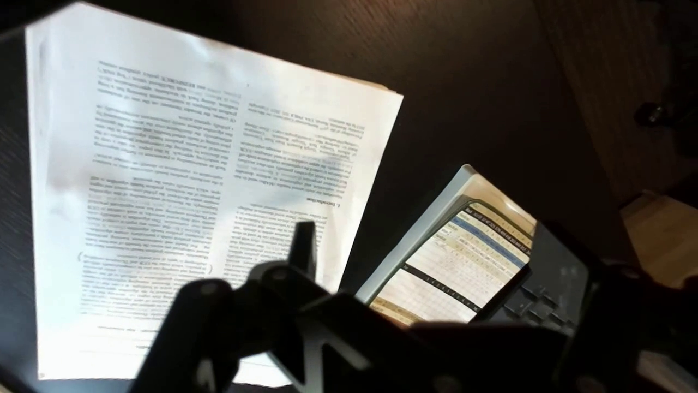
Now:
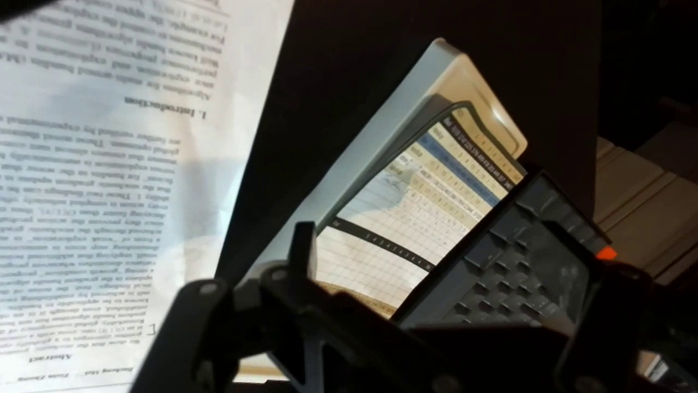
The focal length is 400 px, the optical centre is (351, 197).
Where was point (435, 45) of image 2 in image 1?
[463, 168]
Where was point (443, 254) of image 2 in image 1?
[486, 300]
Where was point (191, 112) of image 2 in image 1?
[333, 204]
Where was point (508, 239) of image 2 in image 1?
[535, 293]
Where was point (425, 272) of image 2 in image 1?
[473, 312]
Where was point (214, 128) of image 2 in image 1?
[343, 212]
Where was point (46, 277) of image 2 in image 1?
hidden
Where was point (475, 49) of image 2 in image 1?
[492, 168]
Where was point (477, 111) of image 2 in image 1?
[492, 204]
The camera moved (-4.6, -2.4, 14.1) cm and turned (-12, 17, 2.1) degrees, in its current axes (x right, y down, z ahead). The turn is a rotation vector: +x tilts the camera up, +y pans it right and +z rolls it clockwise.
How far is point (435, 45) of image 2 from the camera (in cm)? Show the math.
Same point in image 1: (463, 168)
Lens distortion: small
Without the rotation = (463, 168) rotated by (12, -17, -2.1) degrees = (340, 81)
Parallax in x = 340 - 435 = -95 px
Pixels from centre = 340 - 351 = -11 px
Depth = (focal length * move right - pixels from centre * move ahead) / parallax = (400 * (-4.6) - (-11) * 14.1) / (-95) = (-1840 - (-155.1)) / (-95) = -1684.9 / (-95) = 17.7 cm
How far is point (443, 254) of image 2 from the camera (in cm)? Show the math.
Same point in image 1: (486, 300)
Lens distortion: small
Without the rotation = (486, 300) rotated by (12, -17, -2.1) degrees = (362, 208)
Parallax in x = 362 - 443 = -81 px
Pixels from centre = 362 - 351 = 11 px
Depth = (focal length * move right - pixels from centre * move ahead) / parallax = (400 * (-4.6) - 11 * 14.1) / (-81) = (-1840 - 155.1) / (-81) = -1995.1 / (-81) = 24.6 cm
